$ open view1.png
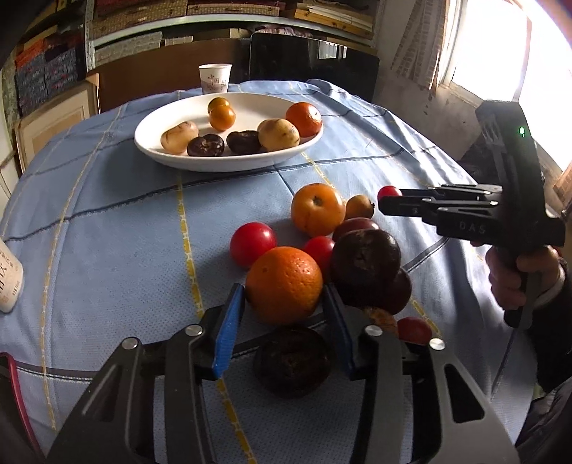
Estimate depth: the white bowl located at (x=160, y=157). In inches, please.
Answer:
About 7.1 in
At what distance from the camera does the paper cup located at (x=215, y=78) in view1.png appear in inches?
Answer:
About 13.9 in
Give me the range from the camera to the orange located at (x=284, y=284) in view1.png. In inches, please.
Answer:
About 4.3 in
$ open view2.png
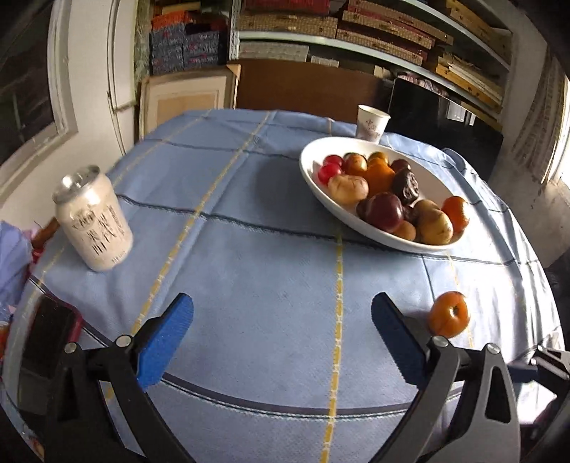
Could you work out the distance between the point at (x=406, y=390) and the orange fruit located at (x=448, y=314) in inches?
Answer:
About 2.9 in
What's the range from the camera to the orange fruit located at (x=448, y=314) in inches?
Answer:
About 5.4 in
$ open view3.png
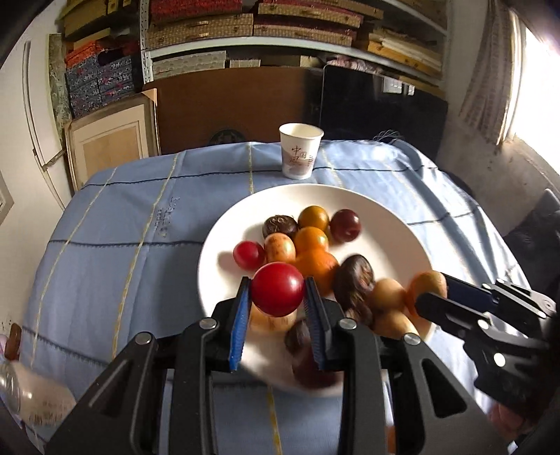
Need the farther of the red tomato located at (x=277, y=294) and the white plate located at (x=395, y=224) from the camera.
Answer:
The white plate
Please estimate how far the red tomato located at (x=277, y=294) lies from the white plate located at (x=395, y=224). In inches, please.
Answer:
About 8.7 in
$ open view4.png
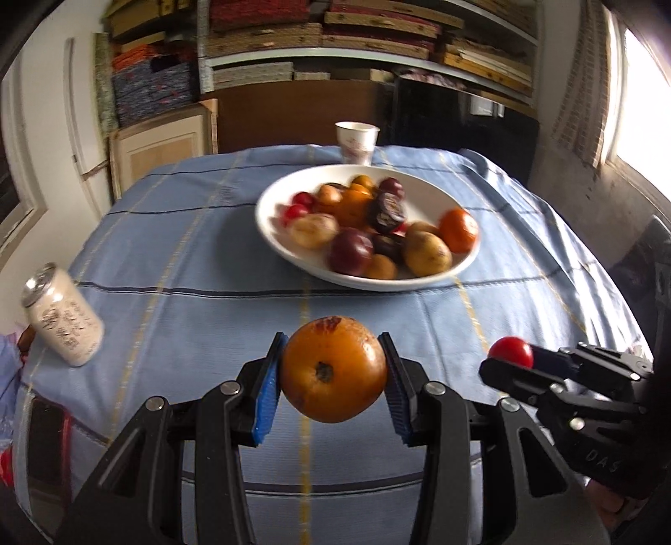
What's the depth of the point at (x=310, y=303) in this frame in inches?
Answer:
About 8.9 in
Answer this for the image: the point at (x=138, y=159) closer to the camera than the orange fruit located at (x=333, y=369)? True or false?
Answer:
False
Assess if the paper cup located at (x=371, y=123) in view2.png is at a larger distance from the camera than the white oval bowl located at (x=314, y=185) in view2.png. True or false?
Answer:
True
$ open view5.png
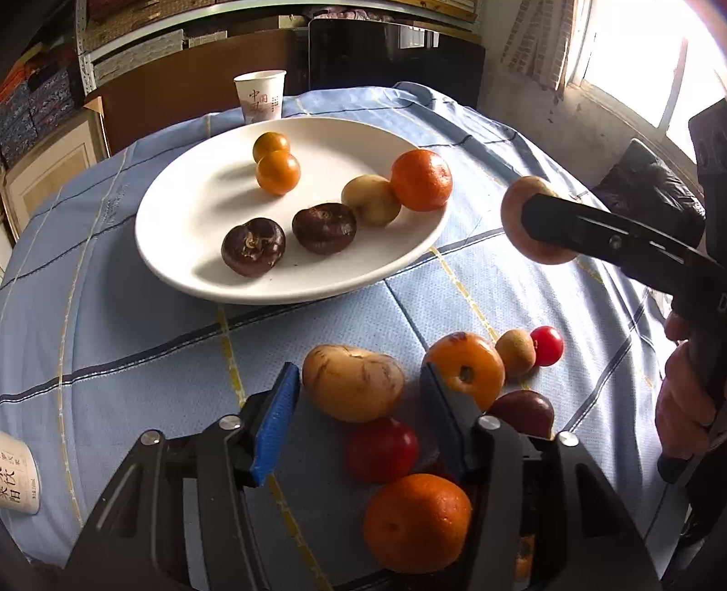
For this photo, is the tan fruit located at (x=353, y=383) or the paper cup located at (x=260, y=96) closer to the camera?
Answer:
The tan fruit
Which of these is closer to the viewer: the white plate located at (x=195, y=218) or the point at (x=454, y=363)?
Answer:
The point at (x=454, y=363)
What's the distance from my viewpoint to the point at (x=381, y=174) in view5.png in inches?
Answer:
About 10.1 in
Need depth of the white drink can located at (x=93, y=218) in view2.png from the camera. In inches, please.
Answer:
About 5.1 in
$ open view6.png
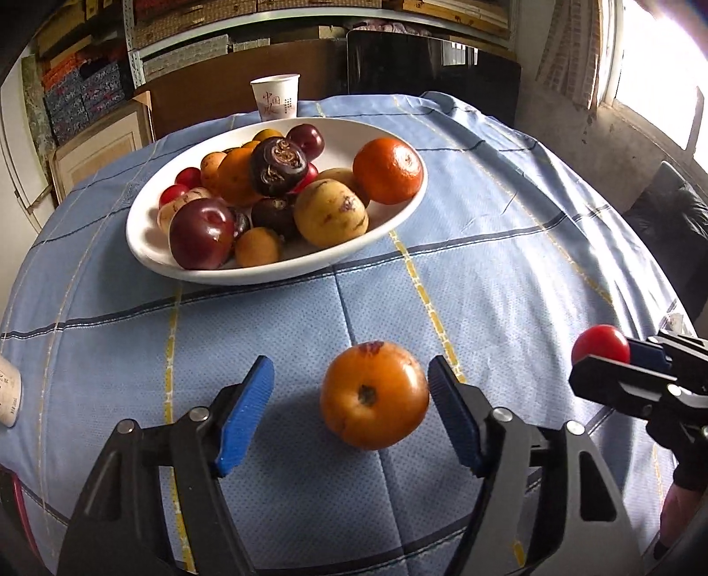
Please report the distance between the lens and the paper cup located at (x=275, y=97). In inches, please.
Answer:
About 11.8 in
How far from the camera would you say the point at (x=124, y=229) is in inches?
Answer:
About 8.2 in
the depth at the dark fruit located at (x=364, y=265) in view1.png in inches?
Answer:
About 4.6 in
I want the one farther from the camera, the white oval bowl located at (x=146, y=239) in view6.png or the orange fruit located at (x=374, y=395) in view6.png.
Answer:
The white oval bowl
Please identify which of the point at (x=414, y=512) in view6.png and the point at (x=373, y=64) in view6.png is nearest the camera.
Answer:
The point at (x=414, y=512) in view6.png
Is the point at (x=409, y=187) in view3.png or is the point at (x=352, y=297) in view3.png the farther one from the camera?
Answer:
The point at (x=409, y=187) in view3.png
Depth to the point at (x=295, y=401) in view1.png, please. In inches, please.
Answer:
About 4.0 in
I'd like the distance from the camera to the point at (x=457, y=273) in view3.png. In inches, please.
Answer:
About 9.2 in
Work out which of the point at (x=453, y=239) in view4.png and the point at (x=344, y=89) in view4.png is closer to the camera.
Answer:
The point at (x=453, y=239) in view4.png
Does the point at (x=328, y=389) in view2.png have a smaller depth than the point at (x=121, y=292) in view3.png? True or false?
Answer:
True
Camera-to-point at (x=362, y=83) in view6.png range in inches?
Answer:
About 35.7 in
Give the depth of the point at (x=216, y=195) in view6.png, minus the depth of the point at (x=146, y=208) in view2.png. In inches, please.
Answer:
-1.8 in
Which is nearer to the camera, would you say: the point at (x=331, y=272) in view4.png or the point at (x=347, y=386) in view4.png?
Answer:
The point at (x=347, y=386) in view4.png
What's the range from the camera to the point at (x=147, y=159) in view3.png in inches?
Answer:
About 16.2 in
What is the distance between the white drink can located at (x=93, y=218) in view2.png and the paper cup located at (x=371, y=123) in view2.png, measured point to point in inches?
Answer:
About 18.8 in
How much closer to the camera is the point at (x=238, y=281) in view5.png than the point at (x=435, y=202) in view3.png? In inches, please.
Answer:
7.1 in
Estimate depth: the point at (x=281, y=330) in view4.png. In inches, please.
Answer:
About 8.1 in
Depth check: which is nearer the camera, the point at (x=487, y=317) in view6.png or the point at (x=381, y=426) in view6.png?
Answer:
The point at (x=381, y=426) in view6.png
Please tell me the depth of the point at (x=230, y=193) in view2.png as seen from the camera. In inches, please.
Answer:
About 10.3 in
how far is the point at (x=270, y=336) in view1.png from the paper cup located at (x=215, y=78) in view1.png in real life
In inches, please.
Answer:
About 18.4 in
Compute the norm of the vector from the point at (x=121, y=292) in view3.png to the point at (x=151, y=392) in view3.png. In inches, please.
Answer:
About 8.1 in
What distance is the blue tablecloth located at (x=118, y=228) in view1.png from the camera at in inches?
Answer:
About 6.4 in
